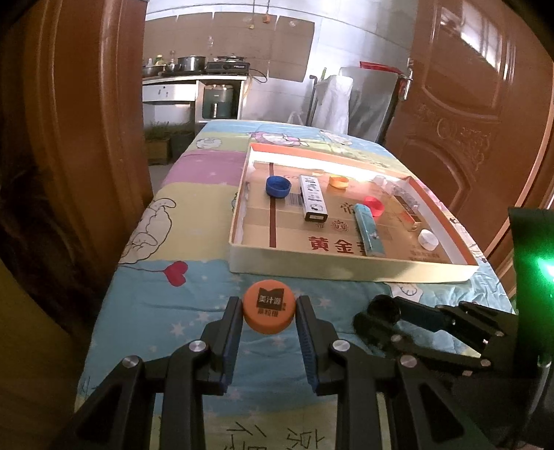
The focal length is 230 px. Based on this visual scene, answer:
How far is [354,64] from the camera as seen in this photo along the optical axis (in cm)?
167.2

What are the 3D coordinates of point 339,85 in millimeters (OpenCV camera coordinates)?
(400, -905, 1207)

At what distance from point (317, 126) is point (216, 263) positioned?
150.4cm

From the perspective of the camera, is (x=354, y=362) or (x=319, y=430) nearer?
(x=354, y=362)

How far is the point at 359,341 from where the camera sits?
0.148m

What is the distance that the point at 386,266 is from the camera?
180 millimetres

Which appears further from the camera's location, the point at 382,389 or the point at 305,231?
the point at 305,231

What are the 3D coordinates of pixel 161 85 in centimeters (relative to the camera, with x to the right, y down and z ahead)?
(-81.1, -102.7, 124.1)

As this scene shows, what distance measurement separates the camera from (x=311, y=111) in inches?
71.17

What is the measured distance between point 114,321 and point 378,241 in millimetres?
258

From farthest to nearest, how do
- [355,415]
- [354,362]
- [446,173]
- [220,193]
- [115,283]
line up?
1. [446,173]
2. [220,193]
3. [115,283]
4. [354,362]
5. [355,415]

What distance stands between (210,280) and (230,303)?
0.227 ft

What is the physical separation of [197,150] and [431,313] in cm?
40.2

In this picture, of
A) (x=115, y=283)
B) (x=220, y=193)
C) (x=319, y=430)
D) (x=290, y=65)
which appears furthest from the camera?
(x=290, y=65)

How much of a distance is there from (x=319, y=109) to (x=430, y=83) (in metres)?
0.848

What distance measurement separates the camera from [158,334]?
126 millimetres

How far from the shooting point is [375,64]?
48.85 inches

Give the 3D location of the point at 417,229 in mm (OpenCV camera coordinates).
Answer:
(205, 2, 283)

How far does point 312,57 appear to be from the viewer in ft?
5.364

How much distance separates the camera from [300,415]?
10.1 cm

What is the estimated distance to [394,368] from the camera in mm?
63

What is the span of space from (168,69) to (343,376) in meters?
1.849
